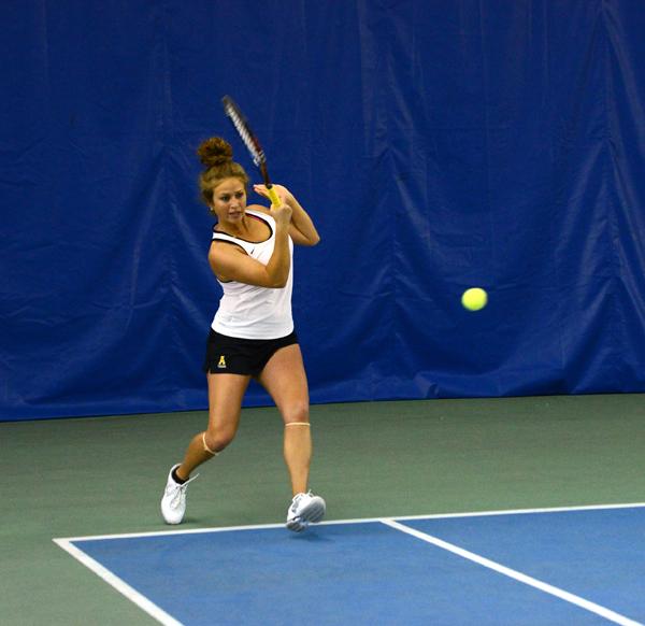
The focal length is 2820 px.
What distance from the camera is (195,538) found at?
1059 cm

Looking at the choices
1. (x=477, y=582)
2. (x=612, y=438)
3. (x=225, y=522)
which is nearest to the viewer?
(x=477, y=582)

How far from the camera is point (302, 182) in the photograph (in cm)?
1897

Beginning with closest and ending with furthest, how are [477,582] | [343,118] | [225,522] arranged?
1. [477,582]
2. [225,522]
3. [343,118]

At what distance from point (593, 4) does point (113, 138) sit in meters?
3.61

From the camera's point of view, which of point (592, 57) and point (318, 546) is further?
point (592, 57)

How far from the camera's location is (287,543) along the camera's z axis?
404 inches

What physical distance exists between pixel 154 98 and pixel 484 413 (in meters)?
2.98

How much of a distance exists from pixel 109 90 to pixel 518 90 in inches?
119

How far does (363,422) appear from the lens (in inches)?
689

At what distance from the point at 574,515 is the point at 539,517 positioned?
170 millimetres

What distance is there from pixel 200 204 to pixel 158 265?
1.59 feet

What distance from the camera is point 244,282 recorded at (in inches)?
413

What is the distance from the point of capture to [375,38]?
19078 millimetres

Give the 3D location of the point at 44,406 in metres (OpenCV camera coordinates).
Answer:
(-1.82, 0.61, 18.48)

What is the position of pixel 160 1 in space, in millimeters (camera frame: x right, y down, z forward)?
(-1059, -2036, 18422)

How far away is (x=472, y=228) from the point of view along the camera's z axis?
1947cm

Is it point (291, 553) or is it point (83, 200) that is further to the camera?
point (83, 200)

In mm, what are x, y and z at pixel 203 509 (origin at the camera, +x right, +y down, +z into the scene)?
(-502, 829, 11891)

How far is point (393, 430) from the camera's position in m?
16.7

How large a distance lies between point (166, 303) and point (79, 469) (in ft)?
13.9

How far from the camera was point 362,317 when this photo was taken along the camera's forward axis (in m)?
19.2

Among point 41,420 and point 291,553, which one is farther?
point 41,420
